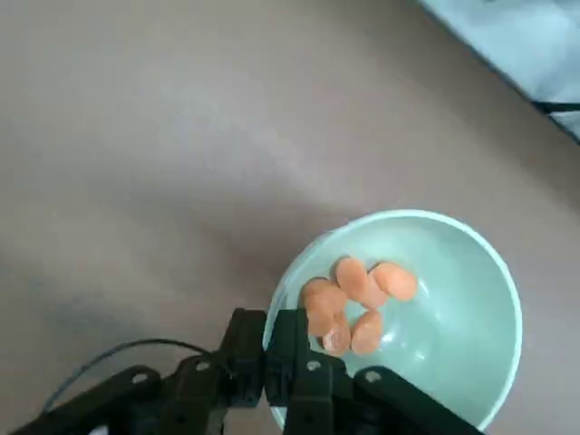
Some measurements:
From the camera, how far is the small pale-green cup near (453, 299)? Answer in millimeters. Approximately 172 millimeters.
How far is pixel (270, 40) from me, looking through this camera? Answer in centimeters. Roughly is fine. It's 25 centimeters away.
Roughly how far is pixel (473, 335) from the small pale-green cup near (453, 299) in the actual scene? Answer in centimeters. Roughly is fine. roughly 2 centimeters
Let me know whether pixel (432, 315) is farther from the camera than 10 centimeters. Yes
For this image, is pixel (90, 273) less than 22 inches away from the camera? Yes
